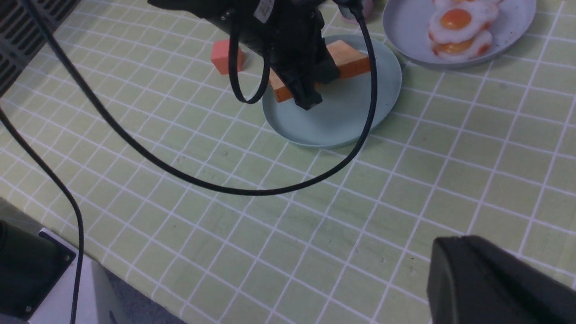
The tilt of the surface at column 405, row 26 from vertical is 89°.
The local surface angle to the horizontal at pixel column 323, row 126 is 1°.
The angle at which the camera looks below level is 54°.
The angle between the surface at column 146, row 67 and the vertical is 90°.
